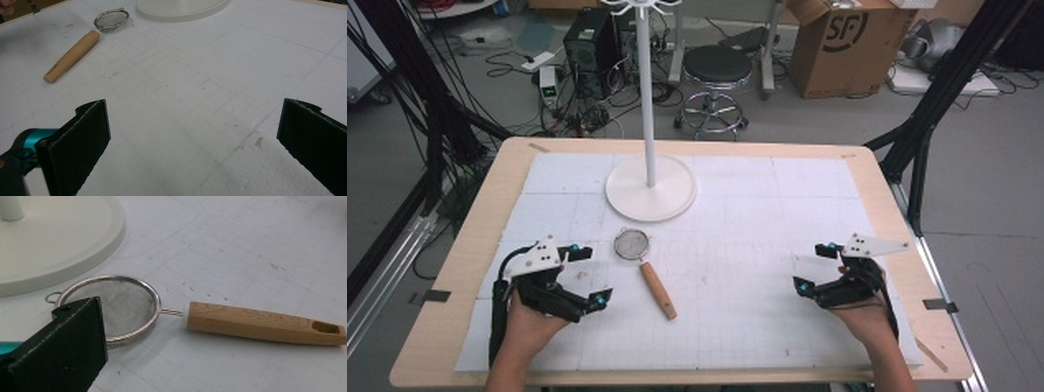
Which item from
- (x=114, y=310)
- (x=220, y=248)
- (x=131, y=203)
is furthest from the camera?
(x=131, y=203)

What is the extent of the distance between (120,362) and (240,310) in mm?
88

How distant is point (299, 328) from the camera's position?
19.4 cm

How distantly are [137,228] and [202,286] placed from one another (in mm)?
114

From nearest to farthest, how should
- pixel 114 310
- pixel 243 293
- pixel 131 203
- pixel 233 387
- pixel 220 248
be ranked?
pixel 233 387 → pixel 114 310 → pixel 243 293 → pixel 220 248 → pixel 131 203

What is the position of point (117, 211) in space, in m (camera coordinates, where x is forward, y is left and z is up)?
(0.320, 0.059, 0.090)

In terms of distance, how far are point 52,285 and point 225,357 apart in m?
0.147

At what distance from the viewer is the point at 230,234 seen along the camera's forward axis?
316 mm

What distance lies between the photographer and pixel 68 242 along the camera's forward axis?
0.891 ft

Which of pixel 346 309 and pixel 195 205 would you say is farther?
pixel 195 205

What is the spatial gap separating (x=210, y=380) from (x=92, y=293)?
11.7cm

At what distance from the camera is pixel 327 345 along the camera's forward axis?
0.198 meters

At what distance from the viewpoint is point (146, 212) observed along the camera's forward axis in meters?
0.344

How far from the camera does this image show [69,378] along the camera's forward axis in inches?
3.05

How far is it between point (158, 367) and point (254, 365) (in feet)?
0.212

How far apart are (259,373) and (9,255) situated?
0.220 m

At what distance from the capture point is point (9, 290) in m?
0.228

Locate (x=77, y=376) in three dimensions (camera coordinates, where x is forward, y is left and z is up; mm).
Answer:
(81, 25, -22)

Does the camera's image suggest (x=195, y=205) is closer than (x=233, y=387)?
No

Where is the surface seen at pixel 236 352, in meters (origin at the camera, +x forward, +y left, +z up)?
(0.195, -0.045, -0.041)

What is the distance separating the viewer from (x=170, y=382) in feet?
0.580

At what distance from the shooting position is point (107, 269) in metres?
0.258

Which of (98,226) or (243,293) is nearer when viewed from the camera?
(243,293)
